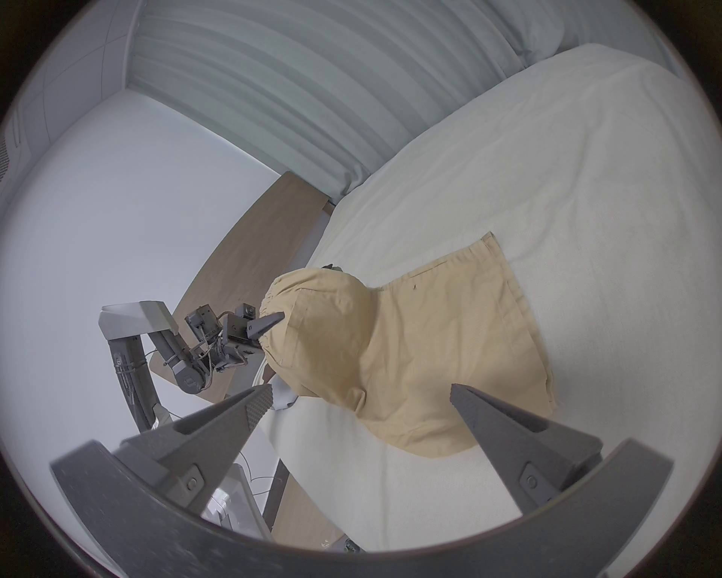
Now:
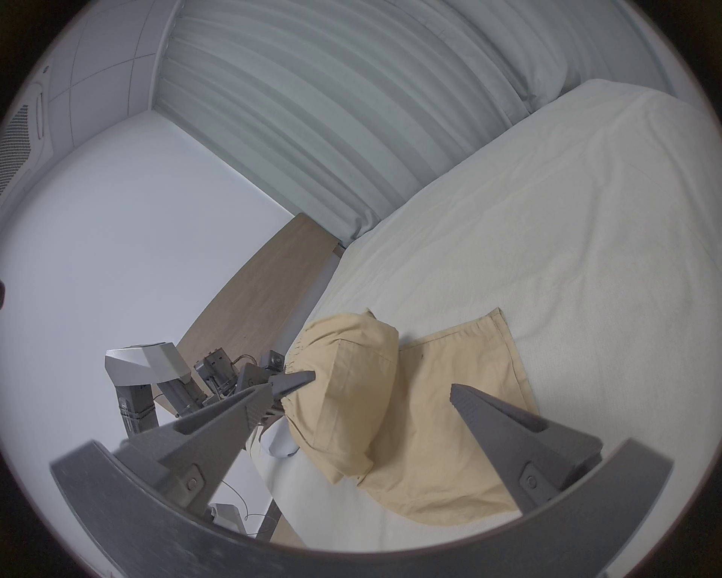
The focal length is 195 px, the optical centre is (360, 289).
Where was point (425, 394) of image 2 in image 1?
[419, 322]
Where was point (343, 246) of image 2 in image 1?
[333, 203]
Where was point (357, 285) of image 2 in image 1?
[348, 236]
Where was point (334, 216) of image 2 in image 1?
[322, 172]
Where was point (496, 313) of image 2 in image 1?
[488, 237]
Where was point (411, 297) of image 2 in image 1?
[402, 237]
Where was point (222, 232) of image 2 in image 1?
[207, 197]
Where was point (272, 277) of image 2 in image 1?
[262, 237]
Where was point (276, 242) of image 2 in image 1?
[264, 202]
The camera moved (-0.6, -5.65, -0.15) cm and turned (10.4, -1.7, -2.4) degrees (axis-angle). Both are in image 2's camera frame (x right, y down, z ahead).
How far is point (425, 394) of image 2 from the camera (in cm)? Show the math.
Same point in image 1: (419, 322)
Lens distortion: too large to triangulate
Depth ≈ 27.0 cm
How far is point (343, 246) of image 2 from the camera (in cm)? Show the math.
Same point in image 1: (333, 203)
Lens distortion: small
With the camera's turn undone = (333, 203) rotated by (-10.4, 1.7, 2.4) degrees = (343, 242)
Parallax in y = 242 − 246 = -4 px, too small to triangulate
Depth ≈ 154.7 cm
